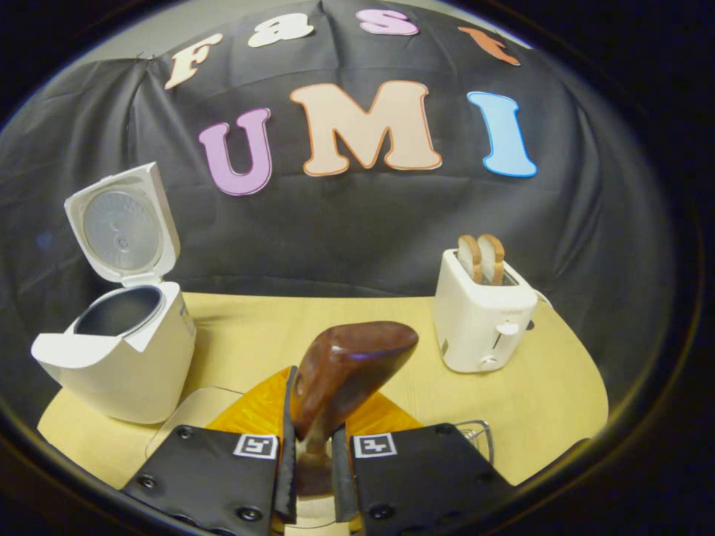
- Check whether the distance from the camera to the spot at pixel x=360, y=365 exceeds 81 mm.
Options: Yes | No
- No
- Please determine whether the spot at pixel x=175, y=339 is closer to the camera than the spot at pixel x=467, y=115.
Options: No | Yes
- Yes
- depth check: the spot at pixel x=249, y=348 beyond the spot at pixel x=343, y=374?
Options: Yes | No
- Yes
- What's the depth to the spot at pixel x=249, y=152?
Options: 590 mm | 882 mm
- 590 mm
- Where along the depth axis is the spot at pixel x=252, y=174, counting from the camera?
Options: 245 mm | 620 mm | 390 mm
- 620 mm
